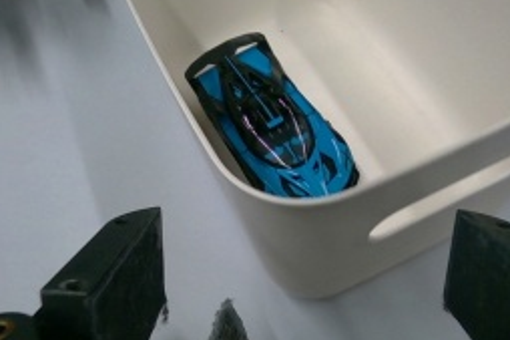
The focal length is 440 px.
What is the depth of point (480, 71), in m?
0.276
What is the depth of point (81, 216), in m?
0.320
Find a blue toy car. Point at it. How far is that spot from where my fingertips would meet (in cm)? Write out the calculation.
Where the fingertips would meet: pixel (297, 228), depth ≈ 11.2 cm
Blue toy car: pixel (290, 151), depth ≈ 28.9 cm
Forward = object depth − fingertip depth = 28.9 − 11.2 = 17.7 cm
Right of the fingertips ≈ 0.9 cm
Down from the fingertips ≈ -4.0 cm
Distance = √(forward² + right² + down²) = √(17.7² + 0.9² + (-4.0)²) = 18.2 cm
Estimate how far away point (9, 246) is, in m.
0.314
